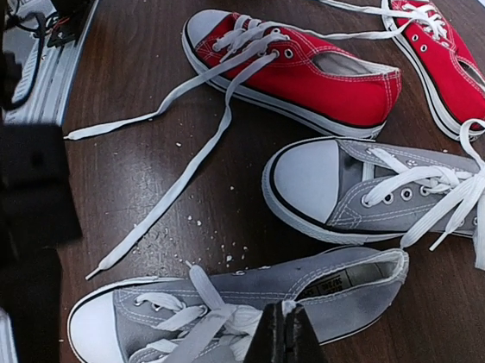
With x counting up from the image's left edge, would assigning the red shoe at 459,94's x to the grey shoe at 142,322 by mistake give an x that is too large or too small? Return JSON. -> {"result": "too large"}
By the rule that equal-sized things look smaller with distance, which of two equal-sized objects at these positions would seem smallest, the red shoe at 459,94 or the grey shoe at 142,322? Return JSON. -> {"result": "the red shoe"}
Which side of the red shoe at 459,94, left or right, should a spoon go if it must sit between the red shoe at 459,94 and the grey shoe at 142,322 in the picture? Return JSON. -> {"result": "left"}
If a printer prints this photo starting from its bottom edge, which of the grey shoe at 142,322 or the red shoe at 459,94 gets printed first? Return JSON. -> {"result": "the grey shoe"}
